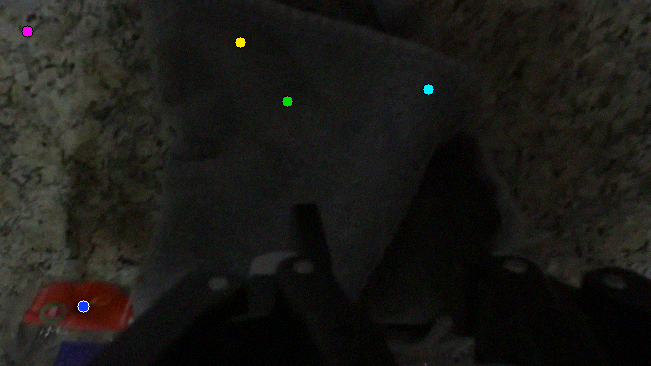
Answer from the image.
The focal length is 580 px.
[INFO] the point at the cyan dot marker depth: 294 mm
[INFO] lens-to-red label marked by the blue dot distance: 349 mm
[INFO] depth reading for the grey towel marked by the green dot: 314 mm
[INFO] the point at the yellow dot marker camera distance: 306 mm
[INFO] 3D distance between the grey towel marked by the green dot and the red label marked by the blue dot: 182 mm
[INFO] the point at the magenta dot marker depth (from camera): 326 mm
